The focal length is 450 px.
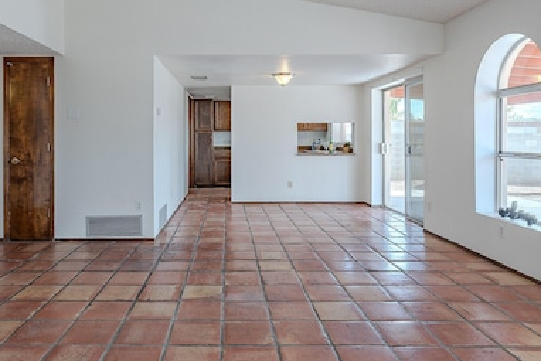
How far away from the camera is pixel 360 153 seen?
27.5 ft

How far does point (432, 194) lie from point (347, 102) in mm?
3057

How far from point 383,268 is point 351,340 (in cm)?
162

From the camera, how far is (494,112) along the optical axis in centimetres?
473

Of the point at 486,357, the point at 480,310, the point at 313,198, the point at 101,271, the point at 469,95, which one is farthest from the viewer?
the point at 313,198

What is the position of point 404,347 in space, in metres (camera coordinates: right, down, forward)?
(0.74, 0.92, 2.75)

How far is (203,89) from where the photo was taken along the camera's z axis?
891cm

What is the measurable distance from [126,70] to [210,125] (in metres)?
5.59

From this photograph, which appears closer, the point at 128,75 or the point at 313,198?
the point at 128,75

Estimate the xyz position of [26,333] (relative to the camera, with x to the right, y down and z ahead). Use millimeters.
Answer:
(-1492, 929, 2709)

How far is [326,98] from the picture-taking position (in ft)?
27.2

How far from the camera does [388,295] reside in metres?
3.61

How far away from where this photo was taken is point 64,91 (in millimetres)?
4958

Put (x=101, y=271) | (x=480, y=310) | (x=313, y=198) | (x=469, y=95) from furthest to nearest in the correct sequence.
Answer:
(x=313, y=198) > (x=469, y=95) > (x=101, y=271) > (x=480, y=310)

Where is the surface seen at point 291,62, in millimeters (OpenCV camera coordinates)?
(250, -1488, 5624)

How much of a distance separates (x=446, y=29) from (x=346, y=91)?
3.14 metres

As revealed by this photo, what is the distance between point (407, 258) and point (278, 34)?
107 inches

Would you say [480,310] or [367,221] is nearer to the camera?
[480,310]

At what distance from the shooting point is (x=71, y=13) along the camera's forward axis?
4832mm

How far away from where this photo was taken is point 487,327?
3086mm

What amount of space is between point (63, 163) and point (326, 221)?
3.63m

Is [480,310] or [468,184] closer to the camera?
[480,310]

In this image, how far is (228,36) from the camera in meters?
4.97
